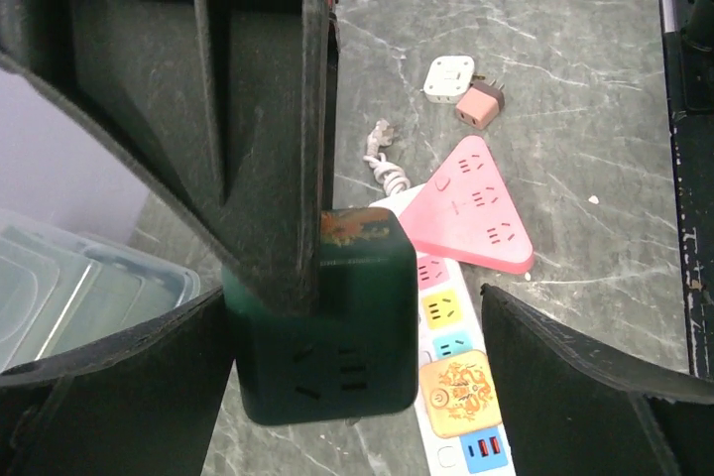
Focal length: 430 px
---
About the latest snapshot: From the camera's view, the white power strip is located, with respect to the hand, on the right.
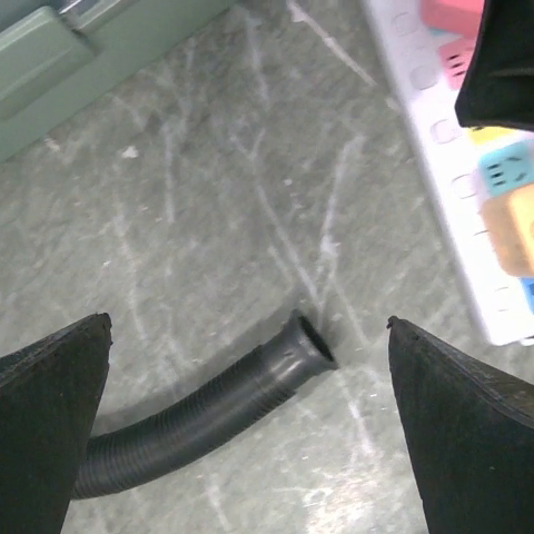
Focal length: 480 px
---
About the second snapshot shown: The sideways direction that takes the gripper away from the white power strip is left.
